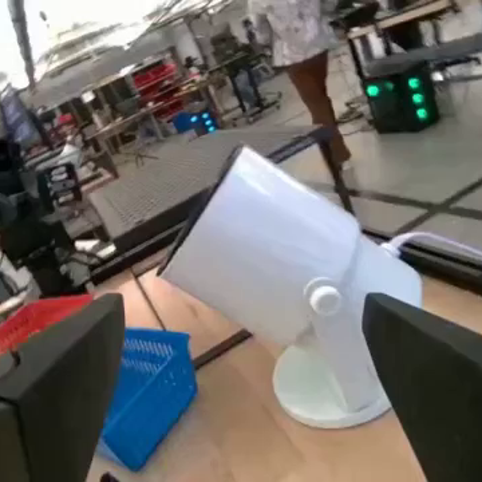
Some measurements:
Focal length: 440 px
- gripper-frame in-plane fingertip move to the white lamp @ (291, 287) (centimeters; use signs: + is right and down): (+3.7, +6.0)
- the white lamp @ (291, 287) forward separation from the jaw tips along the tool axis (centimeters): 13.0
